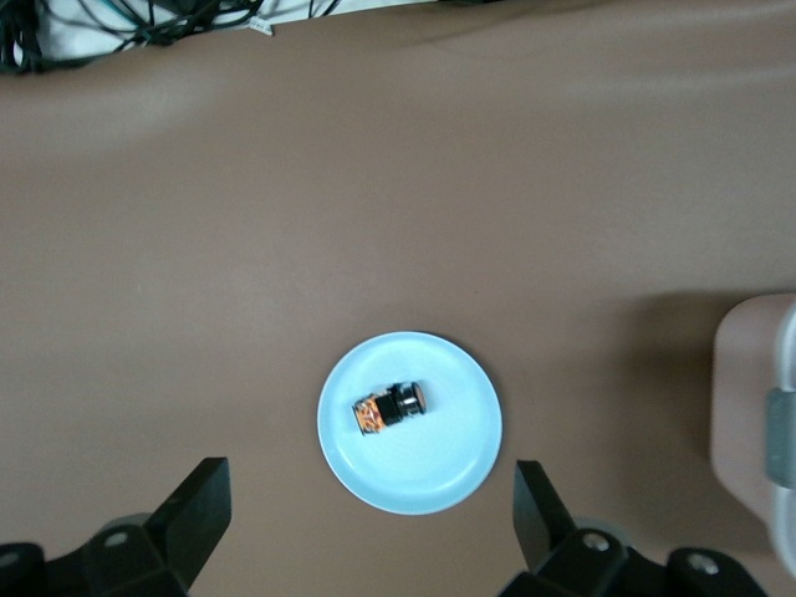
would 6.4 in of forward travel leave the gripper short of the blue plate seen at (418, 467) Yes.
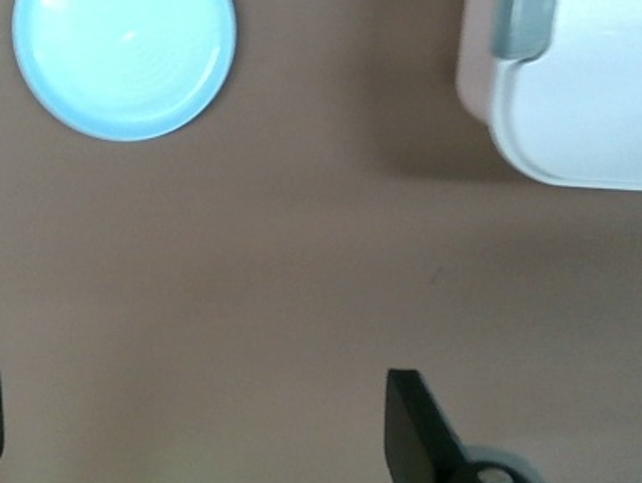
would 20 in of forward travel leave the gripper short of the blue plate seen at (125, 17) No.
